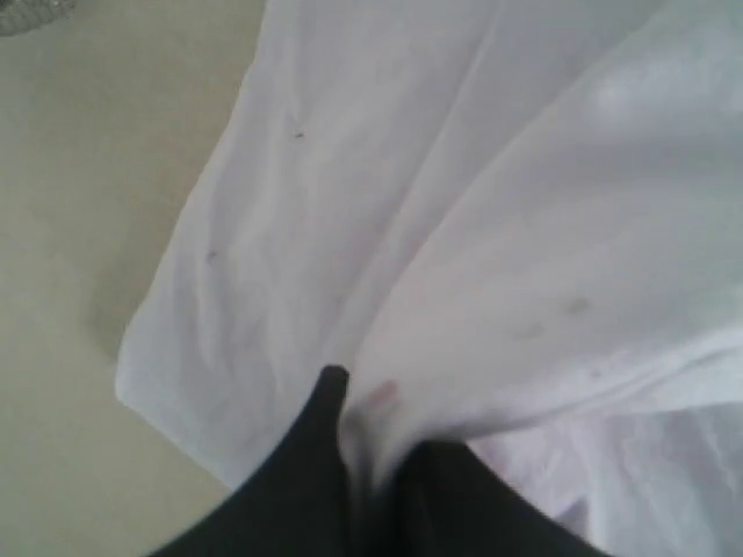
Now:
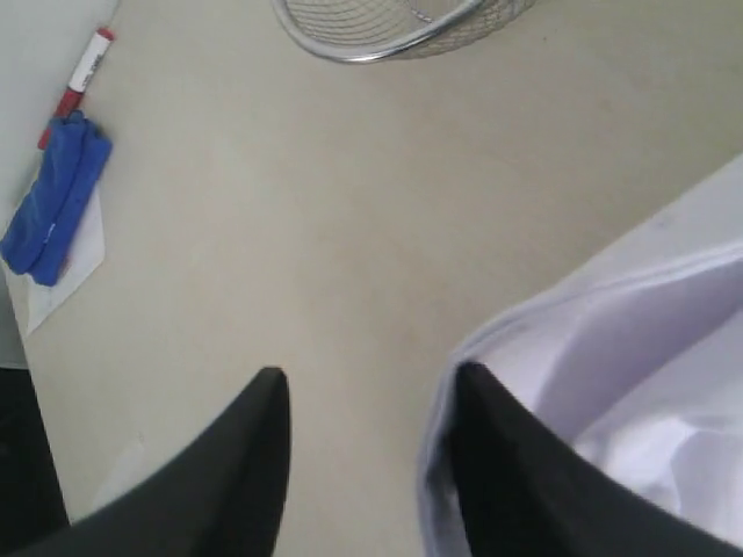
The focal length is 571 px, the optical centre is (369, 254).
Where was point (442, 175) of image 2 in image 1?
[60, 128]
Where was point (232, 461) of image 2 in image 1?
on the gripper
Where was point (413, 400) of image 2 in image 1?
[62, 326]
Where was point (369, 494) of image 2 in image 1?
[38, 416]
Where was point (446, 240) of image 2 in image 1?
[70, 184]
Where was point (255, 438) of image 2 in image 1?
on the gripper
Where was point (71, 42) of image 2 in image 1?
out of view
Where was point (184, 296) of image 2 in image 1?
out of view
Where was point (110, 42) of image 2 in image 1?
out of view
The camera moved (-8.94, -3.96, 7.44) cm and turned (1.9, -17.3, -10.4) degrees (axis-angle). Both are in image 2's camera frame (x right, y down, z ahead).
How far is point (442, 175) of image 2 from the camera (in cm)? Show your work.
Match in image 1: (60, 128)
Lens distortion: small
Corrected for the turn = (60, 128) rotated by (-1.9, 17.3, 10.4) degrees = (280, 126)
Disparity in x = 280 − 442 = -162 px
Pixels from centre = 280 − 369 = -89 px
Depth = (focal length × move right − pixels from centre × move ahead) ÷ disparity = (571 × (-8.94) − (-89) × 7.44) ÷ (-162) = (-5104.74 − (-662.16)) ÷ (-162) = -4442.58 ÷ (-162) = 27.4 cm
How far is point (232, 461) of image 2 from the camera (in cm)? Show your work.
Match in image 1: it moves with the camera, so can't triangulate
Estimated depth ≈ 7.9 cm
